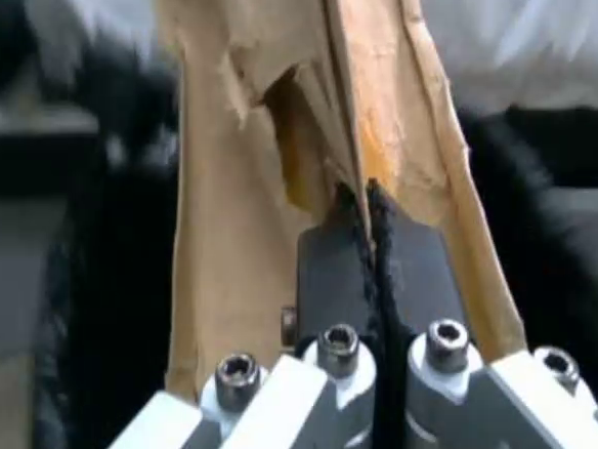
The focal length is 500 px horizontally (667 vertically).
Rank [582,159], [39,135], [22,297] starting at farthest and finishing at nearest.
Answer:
[582,159], [22,297], [39,135]

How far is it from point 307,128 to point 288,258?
30 mm

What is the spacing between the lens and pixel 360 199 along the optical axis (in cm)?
13.1

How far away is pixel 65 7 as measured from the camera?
18.9 cm

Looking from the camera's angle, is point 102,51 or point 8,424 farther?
point 8,424

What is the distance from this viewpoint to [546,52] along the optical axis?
2.458 ft

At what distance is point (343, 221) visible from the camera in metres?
0.13

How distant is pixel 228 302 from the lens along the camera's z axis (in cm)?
14.9

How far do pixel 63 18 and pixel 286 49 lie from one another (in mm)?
96

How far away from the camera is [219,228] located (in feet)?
0.51

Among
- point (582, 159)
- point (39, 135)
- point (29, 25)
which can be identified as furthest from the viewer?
point (582, 159)

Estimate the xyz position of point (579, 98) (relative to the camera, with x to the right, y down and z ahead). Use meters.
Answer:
(0.488, -0.164, 0.851)

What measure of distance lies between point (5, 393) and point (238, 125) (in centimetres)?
60.7

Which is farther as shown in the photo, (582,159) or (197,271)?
(582,159)

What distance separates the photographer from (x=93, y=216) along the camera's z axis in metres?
0.21

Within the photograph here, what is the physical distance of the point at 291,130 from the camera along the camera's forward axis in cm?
15.3

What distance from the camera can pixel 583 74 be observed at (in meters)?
0.82

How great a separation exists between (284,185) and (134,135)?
0.318ft

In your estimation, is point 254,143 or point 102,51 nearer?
point 254,143

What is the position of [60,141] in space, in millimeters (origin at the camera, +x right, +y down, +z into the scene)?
(-253, -66, 539)

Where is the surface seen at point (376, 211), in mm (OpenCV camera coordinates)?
(20, -2, 128)
